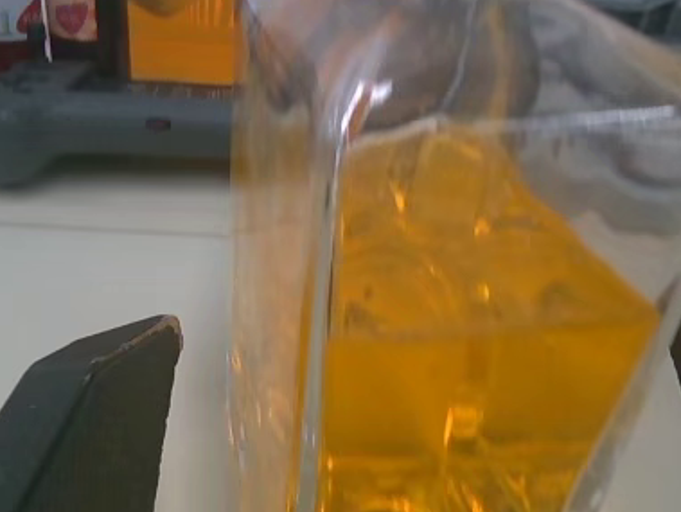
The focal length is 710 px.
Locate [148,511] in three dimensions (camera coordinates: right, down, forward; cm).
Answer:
(-2.3, 3.0, 8.5)

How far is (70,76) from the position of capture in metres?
0.32

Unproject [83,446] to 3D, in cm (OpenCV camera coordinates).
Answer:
(-2.4, 1.8, 6.7)

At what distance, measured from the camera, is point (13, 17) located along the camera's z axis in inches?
12.43

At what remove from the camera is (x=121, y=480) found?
0.08 meters

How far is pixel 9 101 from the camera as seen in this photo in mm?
279

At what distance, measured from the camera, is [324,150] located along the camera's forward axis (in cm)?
7.9

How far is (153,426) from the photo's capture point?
0.09 m

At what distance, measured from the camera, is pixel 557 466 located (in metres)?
0.10

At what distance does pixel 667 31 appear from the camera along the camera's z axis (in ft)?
0.89

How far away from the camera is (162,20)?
0.38 meters

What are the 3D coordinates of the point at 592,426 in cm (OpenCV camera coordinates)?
(3.3, 2.2, 9.1)
